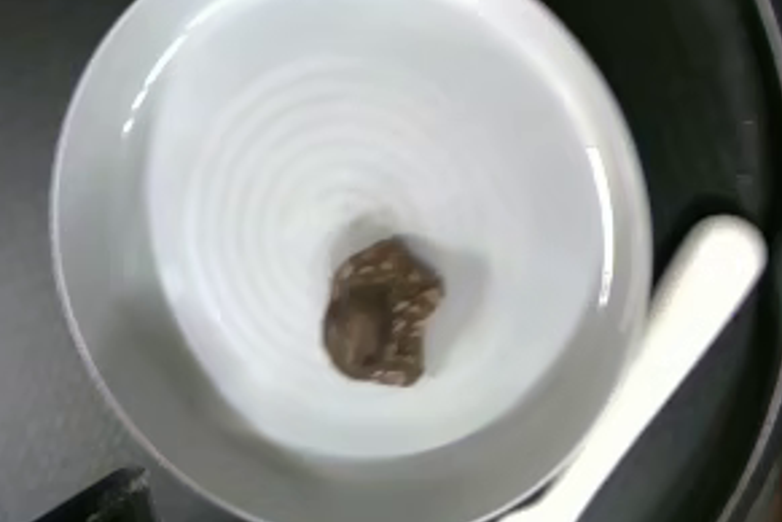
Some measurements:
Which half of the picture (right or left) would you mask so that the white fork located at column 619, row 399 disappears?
right
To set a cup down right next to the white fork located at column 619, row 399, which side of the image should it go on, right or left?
right
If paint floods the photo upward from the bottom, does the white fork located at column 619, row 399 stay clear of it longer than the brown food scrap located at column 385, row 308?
no
